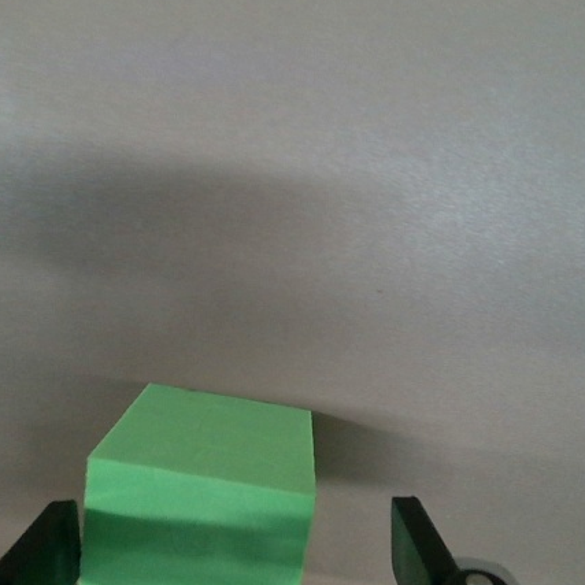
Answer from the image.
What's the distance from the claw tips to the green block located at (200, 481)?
Around 3.4 cm, I'd say.
